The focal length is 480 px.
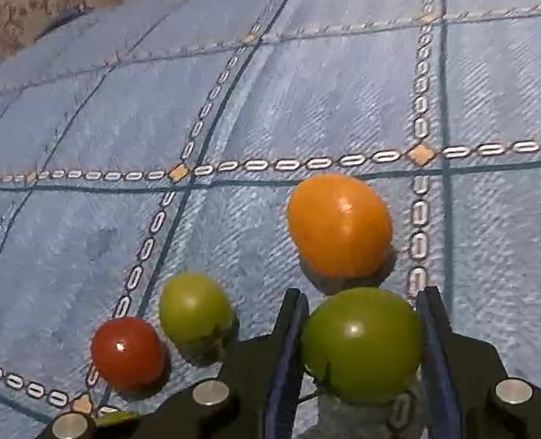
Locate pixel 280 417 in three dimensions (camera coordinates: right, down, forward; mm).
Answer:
(1, 35, 80)

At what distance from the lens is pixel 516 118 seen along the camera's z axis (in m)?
0.195

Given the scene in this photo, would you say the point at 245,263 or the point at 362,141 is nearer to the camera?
the point at 245,263

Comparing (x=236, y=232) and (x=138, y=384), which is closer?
(x=138, y=384)

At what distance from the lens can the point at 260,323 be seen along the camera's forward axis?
18.0 centimetres

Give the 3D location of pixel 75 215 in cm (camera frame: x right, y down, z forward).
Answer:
(-11.4, -0.1, 26.0)

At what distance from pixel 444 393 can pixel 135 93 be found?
30.1 cm

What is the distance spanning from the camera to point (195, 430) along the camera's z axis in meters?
0.072

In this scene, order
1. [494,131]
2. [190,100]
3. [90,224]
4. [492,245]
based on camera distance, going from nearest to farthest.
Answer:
[492,245]
[494,131]
[90,224]
[190,100]

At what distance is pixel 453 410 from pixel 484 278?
9.5 cm

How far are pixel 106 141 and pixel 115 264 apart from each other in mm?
104

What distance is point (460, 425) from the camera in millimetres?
70

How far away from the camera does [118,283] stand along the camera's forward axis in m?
0.218

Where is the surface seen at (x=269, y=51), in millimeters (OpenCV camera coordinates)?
(-3, -112, 305)

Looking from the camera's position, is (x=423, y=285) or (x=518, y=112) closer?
(x=423, y=285)

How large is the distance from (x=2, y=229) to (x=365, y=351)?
0.865ft

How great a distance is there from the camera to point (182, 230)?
0.741ft

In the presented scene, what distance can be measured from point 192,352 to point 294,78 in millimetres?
172

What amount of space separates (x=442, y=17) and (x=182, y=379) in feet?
0.857

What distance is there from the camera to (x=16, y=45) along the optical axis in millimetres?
582

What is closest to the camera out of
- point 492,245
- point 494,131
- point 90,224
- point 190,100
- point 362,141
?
point 492,245

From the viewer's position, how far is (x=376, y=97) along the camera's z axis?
238 millimetres

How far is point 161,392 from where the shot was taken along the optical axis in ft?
0.570
